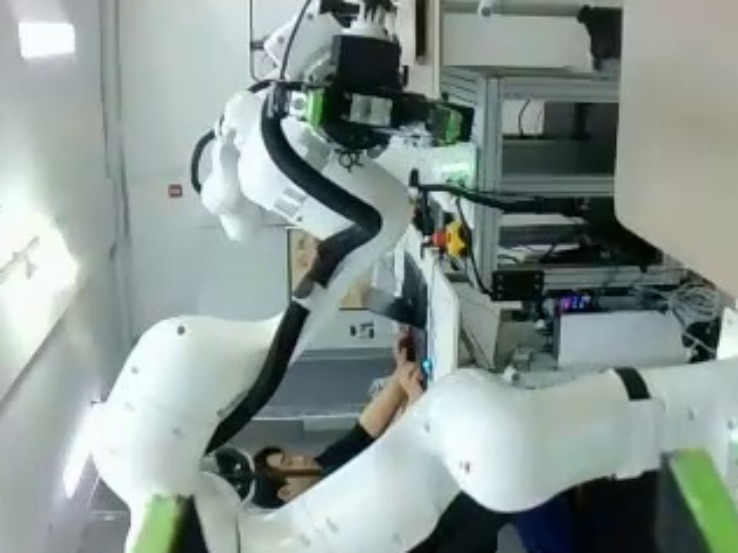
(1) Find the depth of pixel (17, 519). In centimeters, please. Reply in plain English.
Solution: The depth of pixel (17, 519) is 366.3 centimeters.
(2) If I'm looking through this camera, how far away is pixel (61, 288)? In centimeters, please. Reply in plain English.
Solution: From where the picture was taken, pixel (61, 288) is about 444.7 centimeters away.
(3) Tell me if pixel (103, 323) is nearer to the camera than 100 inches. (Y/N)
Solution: N
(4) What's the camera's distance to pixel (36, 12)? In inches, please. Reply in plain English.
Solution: Pixel (36, 12) is at a depth of 155.3 inches.
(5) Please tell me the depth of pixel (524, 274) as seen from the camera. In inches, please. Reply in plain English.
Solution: Pixel (524, 274) is at a depth of 95.5 inches.
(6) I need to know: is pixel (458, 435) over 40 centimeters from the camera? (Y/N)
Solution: Y
